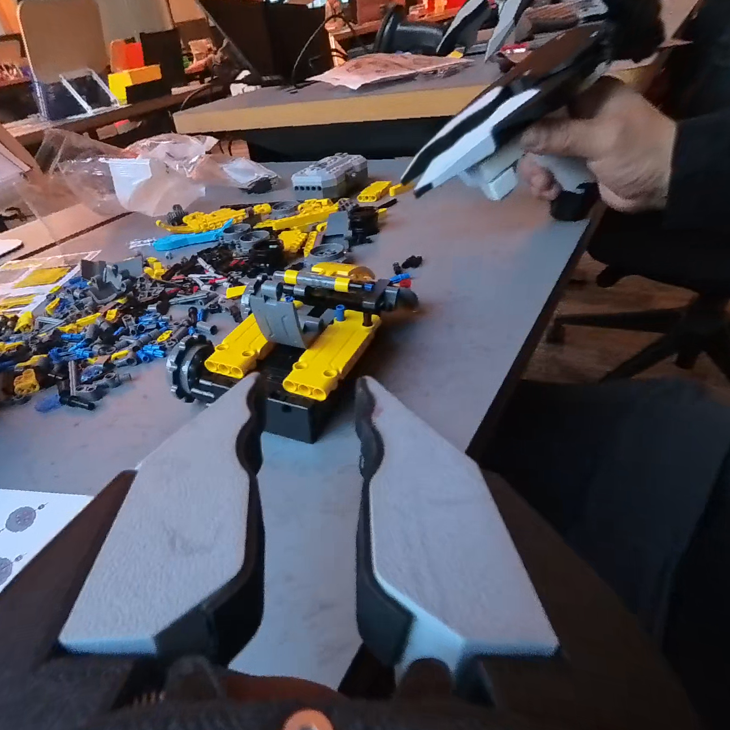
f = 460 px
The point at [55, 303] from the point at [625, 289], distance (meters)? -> Roughly 1.726 meters
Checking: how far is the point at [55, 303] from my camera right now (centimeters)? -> Roughly 39.0 centimeters
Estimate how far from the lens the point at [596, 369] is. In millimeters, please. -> Roughly 1333 millimeters
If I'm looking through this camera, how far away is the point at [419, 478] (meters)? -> Roughly 0.091 meters
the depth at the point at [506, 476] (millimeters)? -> Roughly 358 millimeters
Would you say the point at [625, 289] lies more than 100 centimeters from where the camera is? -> Yes
